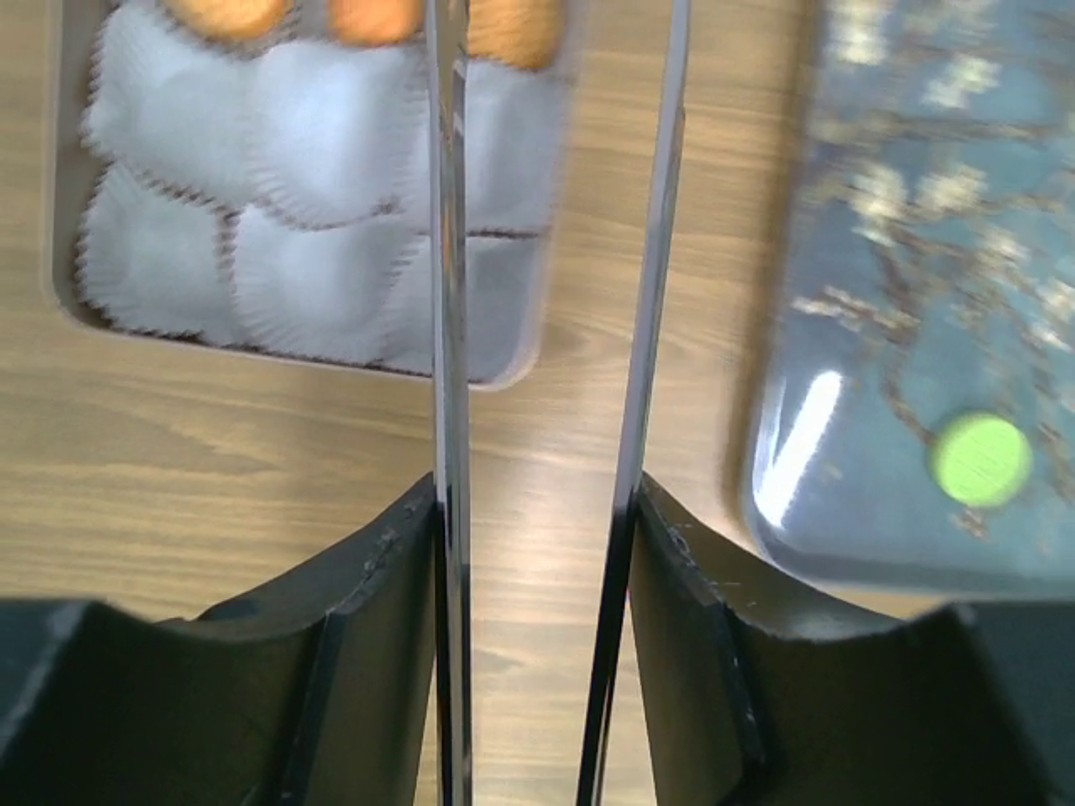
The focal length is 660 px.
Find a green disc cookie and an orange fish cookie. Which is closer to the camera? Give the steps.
Green disc cookie: at (980, 462), depth ≈ 31.8 cm
Orange fish cookie: at (356, 29), depth ≈ 25.9 cm
Comparison: 25.9 < 31.8
Closer: orange fish cookie
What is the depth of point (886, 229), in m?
0.303
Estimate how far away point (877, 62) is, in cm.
29.1
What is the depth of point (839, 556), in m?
0.331
